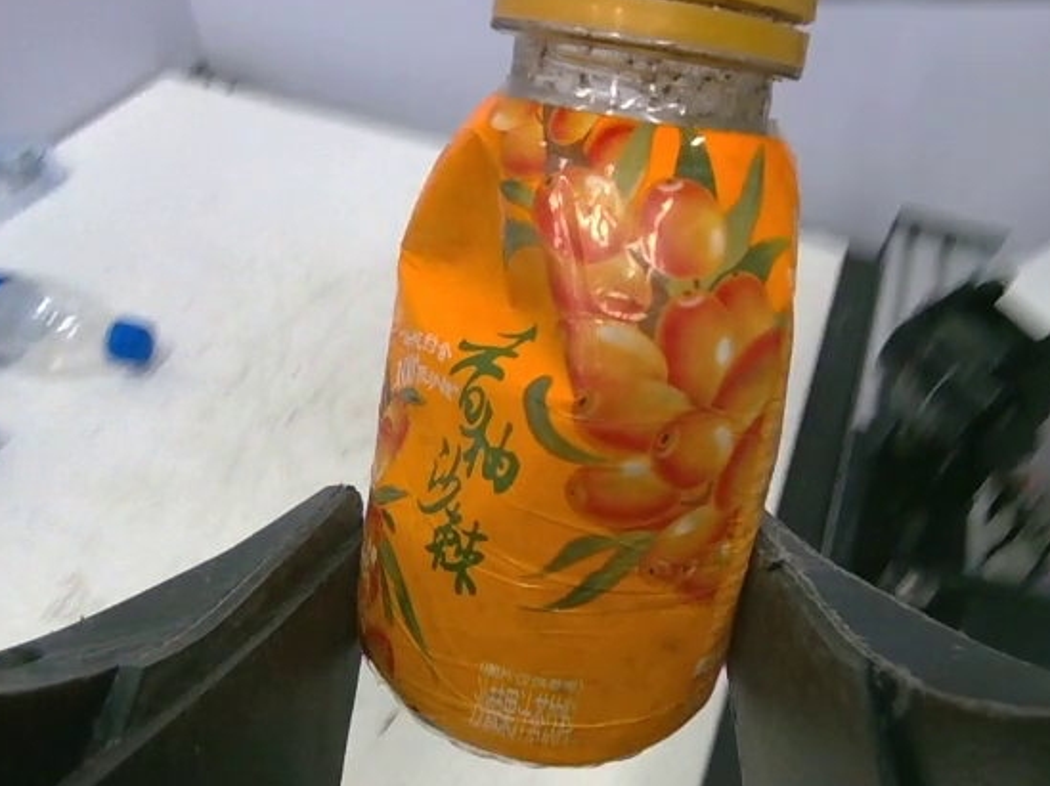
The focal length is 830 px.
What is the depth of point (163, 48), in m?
0.836
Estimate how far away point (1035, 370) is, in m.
0.405
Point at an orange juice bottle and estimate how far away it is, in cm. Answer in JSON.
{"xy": [593, 337], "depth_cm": 9.0}
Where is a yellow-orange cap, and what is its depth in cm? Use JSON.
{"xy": [718, 0], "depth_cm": 8.8}
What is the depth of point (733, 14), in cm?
8.8
